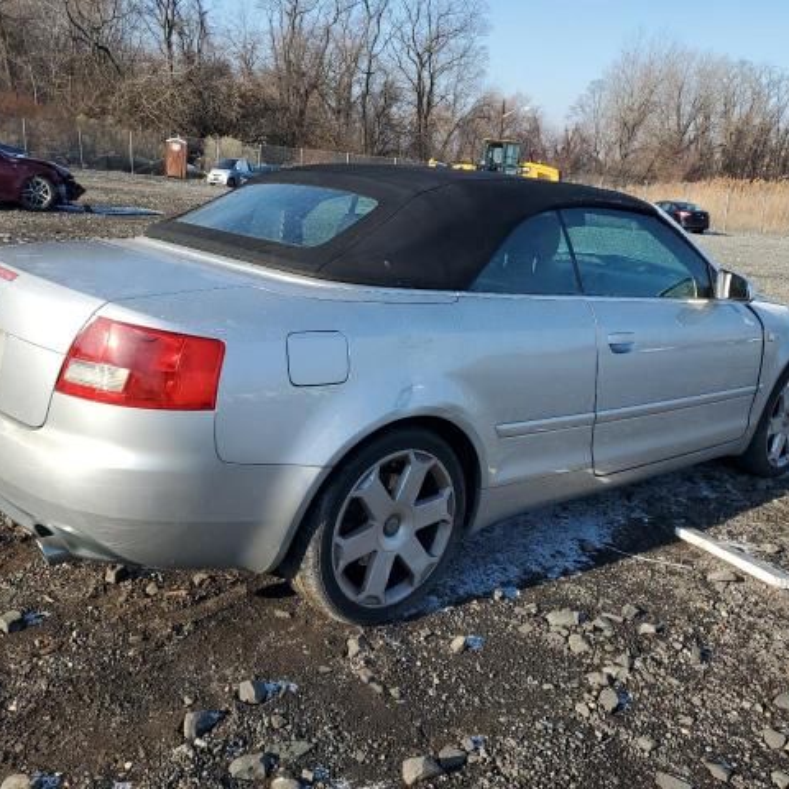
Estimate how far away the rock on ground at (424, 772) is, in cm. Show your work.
Endpoints: (401, 778), (439, 764)
Real size ≈ 10.9 cm
Size in the image = √((439 - 401)² + (778 - 764)²) = 40 px
Focal length ≈ 840 px
Distance = focal length × real size / size in the image = 840 × 10.9 / 40 = 228.9 cm
